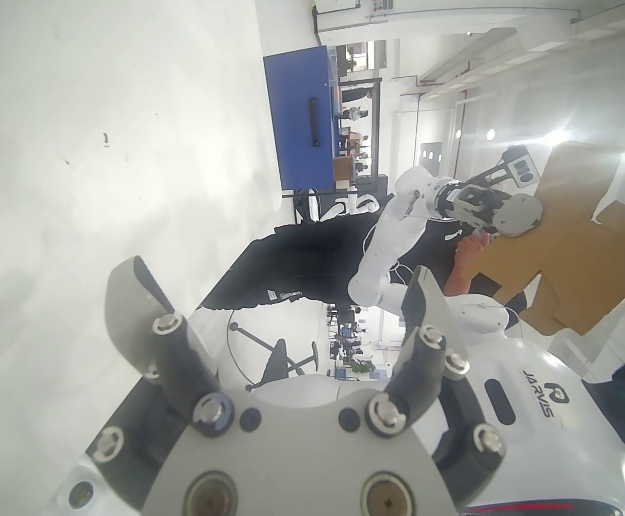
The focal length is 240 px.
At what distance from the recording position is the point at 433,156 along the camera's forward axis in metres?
6.612

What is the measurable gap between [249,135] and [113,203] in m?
0.360

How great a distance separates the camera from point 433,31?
169.49 inches

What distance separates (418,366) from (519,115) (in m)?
6.901

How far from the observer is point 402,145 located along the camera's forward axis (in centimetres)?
666.4

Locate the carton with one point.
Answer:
(560,234)

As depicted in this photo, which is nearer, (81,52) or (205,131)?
(81,52)

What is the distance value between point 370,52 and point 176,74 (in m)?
7.432

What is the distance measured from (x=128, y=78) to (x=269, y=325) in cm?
242.7

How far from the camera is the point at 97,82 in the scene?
181 mm

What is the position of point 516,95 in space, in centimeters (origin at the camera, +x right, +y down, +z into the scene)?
(450.4, -342.9, 449.5)

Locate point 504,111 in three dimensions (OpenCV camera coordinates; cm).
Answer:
(444.0, -323.2, 478.1)

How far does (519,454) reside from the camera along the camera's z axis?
0.896ft

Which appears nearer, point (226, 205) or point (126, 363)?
point (126, 363)

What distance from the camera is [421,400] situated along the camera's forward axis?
6.4 cm

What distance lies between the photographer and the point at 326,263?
2.843 feet

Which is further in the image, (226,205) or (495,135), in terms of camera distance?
(495,135)

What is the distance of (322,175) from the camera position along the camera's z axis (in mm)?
791
